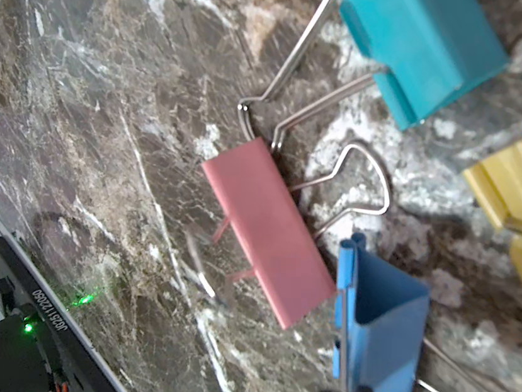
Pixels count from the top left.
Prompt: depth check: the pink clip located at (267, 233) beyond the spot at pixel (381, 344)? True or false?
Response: True

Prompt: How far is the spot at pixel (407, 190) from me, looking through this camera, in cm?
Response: 10 centimeters from the camera.

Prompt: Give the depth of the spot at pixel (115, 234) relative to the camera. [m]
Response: I'd estimate 0.25 meters.

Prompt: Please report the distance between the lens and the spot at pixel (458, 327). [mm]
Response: 105 millimeters, roughly.

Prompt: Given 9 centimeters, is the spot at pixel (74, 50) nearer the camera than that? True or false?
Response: False

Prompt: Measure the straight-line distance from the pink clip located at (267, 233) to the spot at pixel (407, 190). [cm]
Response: Best guess: 4 centimeters.

